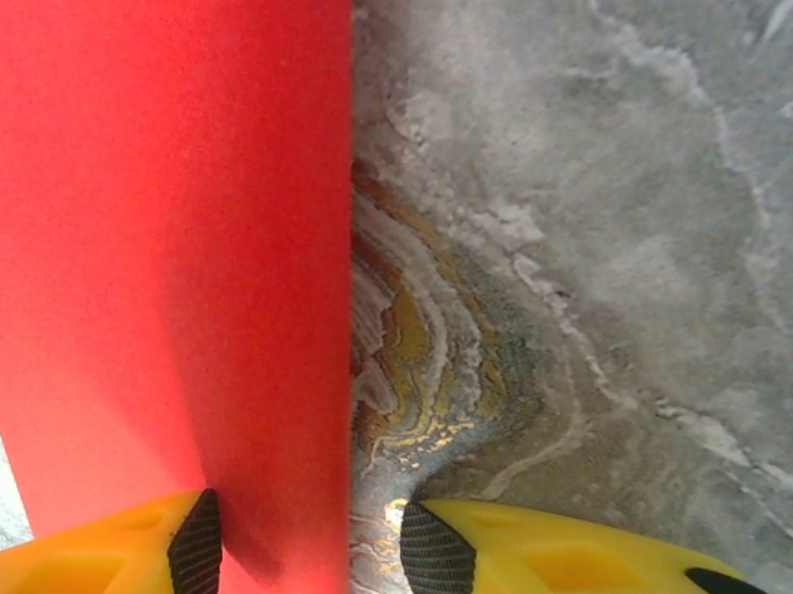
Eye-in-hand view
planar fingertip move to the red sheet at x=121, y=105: left 26 mm and up 62 mm
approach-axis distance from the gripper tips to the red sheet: 9 mm
